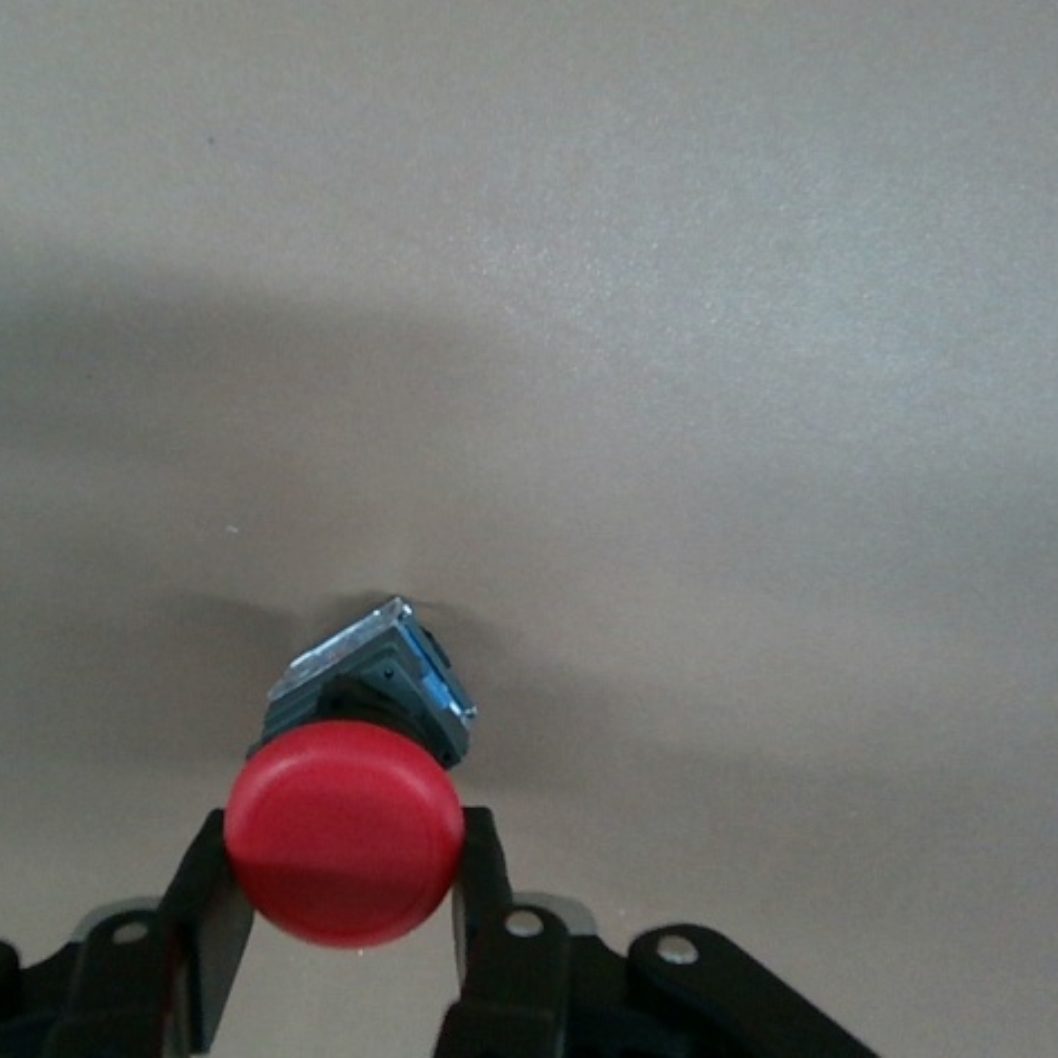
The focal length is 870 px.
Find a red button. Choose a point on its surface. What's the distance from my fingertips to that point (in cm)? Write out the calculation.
Where the fingertips would meet: at (350, 858), depth ~ 16.4 cm
Red button: at (341, 817), depth ~ 13.4 cm
Forward = object depth - fingertip depth = 13.4 - 16.4 = -3.0 cm
Right of the fingertips ~ 0.0 cm
Down from the fingertips ~ -1.8 cm
Distance = sqrt(forward**2 + right**2 + down**2) = sqrt((-3.0)**2 + 0.0**2 + (-1.8)**2) = 3.5 cm
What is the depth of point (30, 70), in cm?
17.8
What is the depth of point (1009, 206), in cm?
18.1
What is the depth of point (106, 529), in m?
0.201
